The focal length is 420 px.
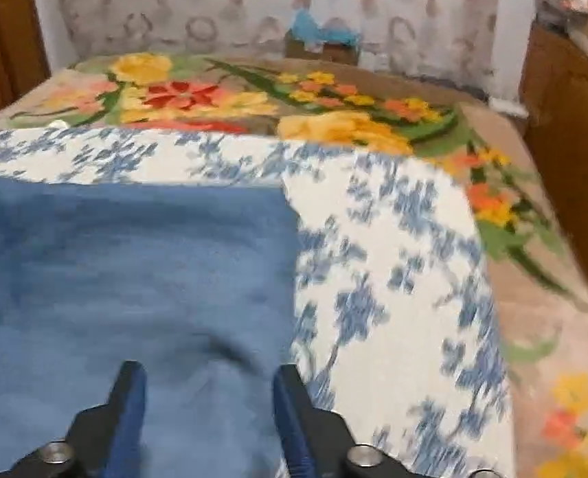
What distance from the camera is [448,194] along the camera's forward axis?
1.043ft

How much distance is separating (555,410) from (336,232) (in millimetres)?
440

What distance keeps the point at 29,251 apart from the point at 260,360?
132 mm

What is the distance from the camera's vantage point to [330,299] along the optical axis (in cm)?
23.3

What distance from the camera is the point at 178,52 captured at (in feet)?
6.379

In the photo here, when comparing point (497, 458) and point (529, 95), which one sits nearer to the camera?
point (497, 458)

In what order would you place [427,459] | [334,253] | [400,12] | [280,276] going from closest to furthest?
[427,459]
[280,276]
[334,253]
[400,12]

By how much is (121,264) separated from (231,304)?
0.193 feet

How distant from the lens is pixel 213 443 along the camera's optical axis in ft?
0.483

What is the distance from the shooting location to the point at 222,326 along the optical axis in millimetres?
181

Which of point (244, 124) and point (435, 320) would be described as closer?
point (435, 320)

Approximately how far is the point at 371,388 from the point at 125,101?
42.69 inches

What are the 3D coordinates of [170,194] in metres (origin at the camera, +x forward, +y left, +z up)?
(0.210, 0.063, 0.024)

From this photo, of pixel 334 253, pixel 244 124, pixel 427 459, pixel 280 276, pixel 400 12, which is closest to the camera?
pixel 427 459

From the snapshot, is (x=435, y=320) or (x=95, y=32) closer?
(x=435, y=320)

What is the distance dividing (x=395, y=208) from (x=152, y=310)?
18.6 cm

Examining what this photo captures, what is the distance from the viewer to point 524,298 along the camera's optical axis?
1.984ft

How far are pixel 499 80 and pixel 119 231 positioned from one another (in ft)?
7.002

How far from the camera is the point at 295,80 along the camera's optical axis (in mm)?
1184

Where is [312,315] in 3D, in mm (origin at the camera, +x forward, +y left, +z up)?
(224, -11, -40)

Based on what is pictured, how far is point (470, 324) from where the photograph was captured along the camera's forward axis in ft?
0.748

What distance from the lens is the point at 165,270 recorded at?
0.196m

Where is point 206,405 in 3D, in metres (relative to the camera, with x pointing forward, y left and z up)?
(0.159, 0.034, -0.067)
